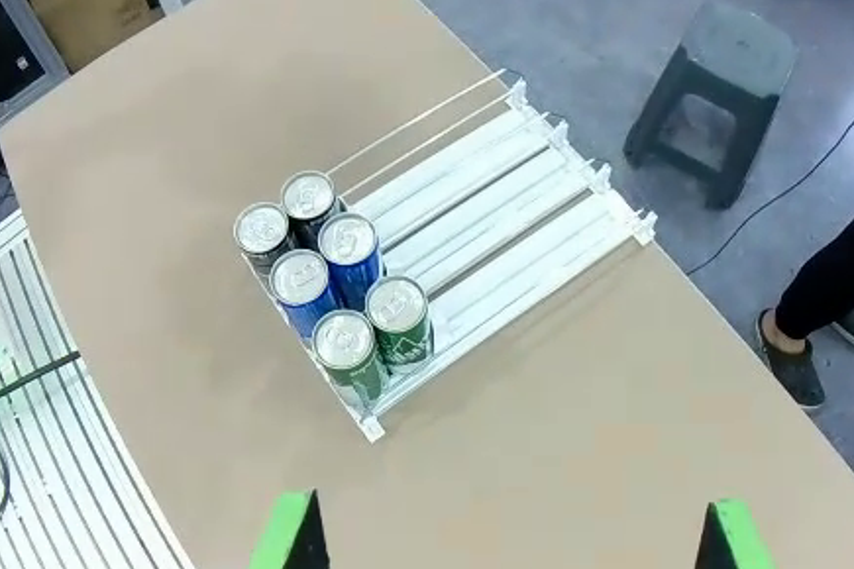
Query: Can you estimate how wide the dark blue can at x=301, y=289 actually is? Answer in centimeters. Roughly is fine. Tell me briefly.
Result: The estimated width of the dark blue can at x=301, y=289 is 5cm.
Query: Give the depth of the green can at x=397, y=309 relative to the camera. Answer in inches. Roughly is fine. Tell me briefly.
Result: The green can at x=397, y=309 is at a depth of 23in.
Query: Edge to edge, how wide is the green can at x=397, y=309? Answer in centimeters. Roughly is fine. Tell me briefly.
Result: Edge to edge, the green can at x=397, y=309 spans 5cm.
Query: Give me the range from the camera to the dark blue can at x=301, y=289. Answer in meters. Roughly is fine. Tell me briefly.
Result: The z-distance from the camera to the dark blue can at x=301, y=289 is 0.58m.
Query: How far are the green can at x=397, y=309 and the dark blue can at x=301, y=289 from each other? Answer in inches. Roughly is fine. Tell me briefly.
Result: Between the green can at x=397, y=309 and the dark blue can at x=301, y=289, the distance is 3in.
